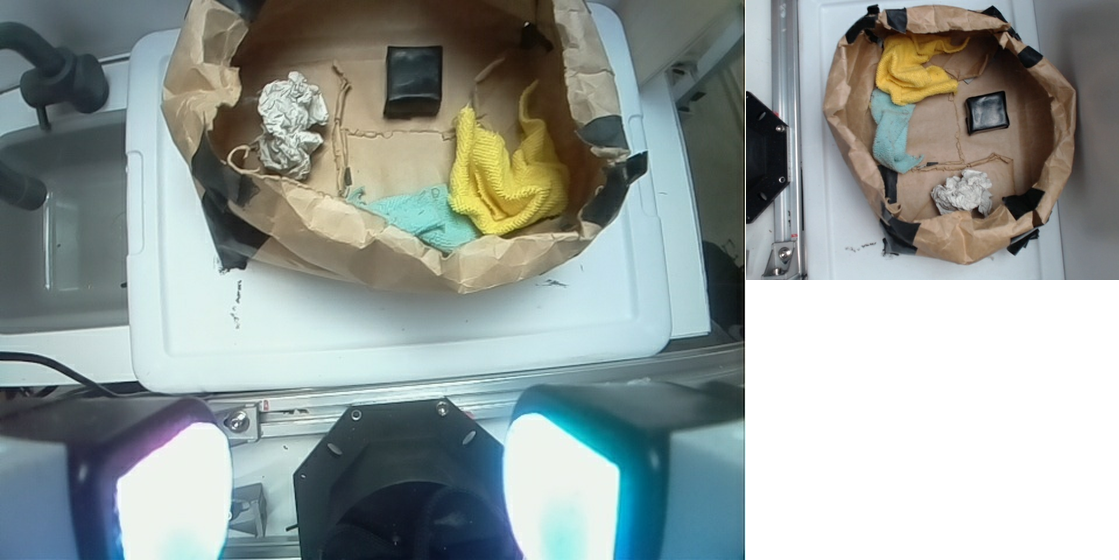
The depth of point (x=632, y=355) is 289 mm.
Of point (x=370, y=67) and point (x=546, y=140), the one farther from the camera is point (x=370, y=67).
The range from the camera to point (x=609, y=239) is 299 mm.
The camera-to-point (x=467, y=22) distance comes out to 296 mm.
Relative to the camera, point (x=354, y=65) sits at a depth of 306 mm.
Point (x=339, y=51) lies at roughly 306 mm from the camera.
